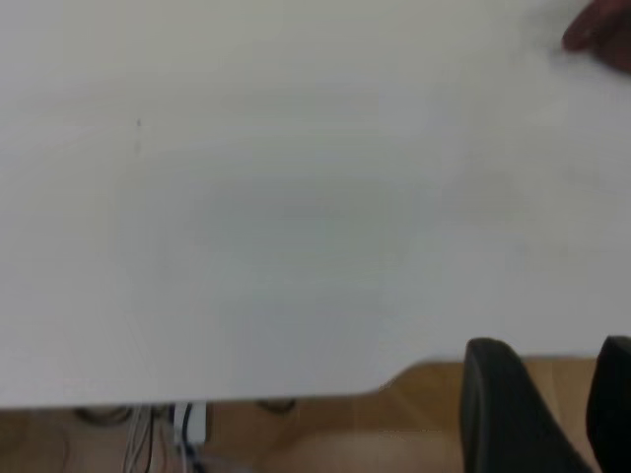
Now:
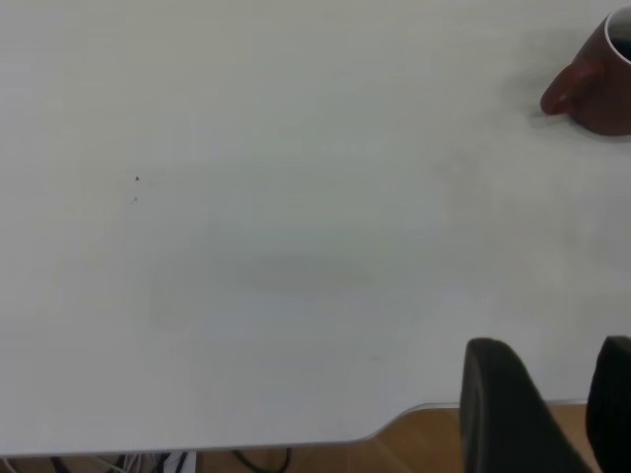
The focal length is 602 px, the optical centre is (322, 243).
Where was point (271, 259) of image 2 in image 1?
[275, 209]
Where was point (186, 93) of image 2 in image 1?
[183, 28]
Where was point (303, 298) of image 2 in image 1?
[307, 249]
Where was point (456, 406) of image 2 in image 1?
[462, 359]
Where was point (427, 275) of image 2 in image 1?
[436, 225]
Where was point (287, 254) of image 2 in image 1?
[291, 204]
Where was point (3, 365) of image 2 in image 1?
[5, 316]
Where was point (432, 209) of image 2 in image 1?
[443, 155]
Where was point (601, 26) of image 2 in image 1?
out of view
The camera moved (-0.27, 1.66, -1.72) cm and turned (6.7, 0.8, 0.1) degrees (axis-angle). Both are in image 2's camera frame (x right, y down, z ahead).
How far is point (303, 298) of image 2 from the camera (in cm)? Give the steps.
Same point in image 1: (307, 249)
Lens distortion: small
Corrected for the turn = (307, 249) rotated by (-6.7, -0.8, -0.1) degrees = (298, 320)
Disparity in y = 320 - 298 = 22 px
Pixels from centre = 320 - 243 = 77 px
Depth = (focal length * move down - pixels from centre * move ahead) / disparity = (602 * 1.66 - 77 * (-1.72)) / 22 = (999.32 - (-132.44)) / 22 = 1131.76 / 22 = 51.4 cm
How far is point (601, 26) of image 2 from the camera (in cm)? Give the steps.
Same point in image 1: out of view, so can't triangulate
Depth by eye: about 52.7 cm
